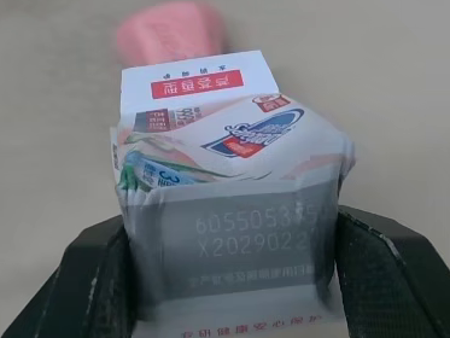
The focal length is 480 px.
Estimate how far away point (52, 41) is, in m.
0.218
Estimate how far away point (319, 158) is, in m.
0.088
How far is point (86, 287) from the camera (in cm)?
6.9
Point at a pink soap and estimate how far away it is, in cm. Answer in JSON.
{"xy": [179, 29], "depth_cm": 17.9}
